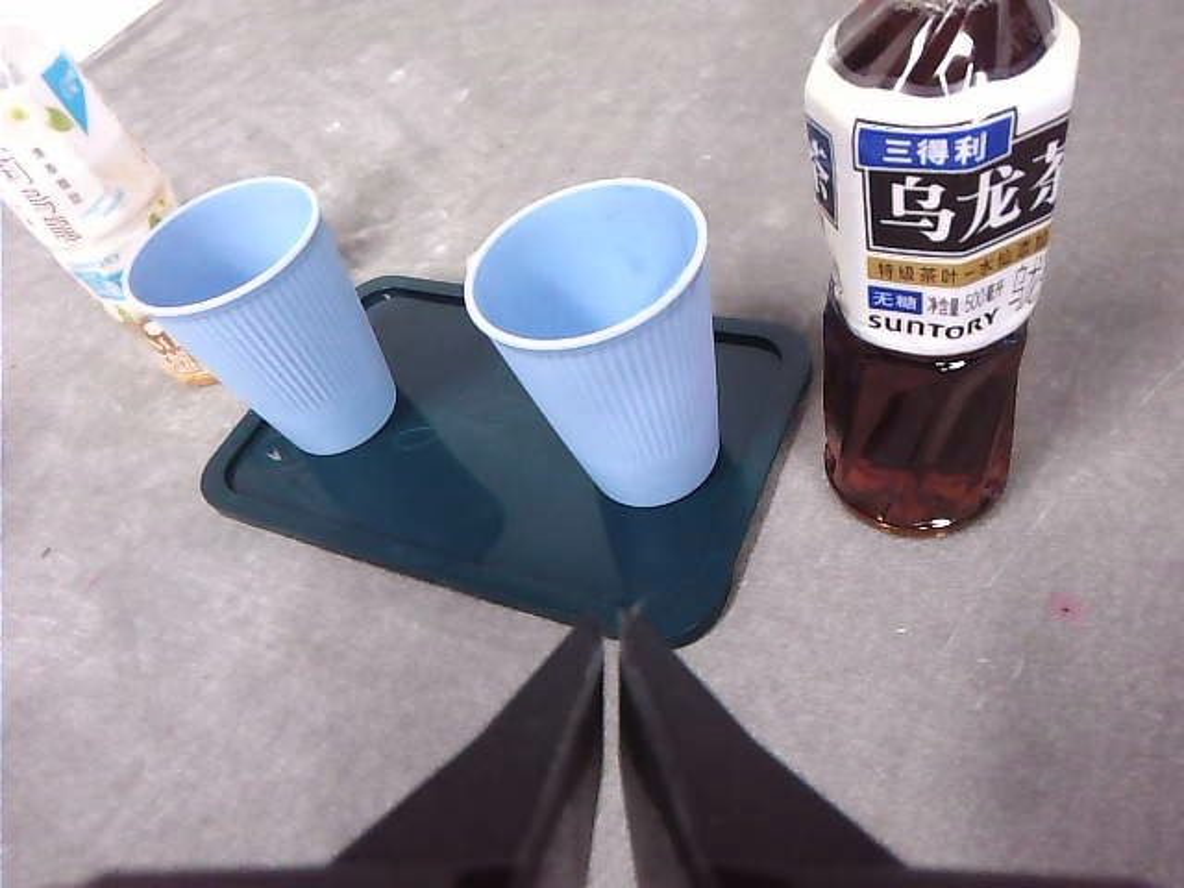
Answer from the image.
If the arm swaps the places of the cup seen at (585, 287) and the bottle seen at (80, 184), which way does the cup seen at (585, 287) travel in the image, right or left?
left
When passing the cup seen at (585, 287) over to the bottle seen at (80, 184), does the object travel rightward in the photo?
no
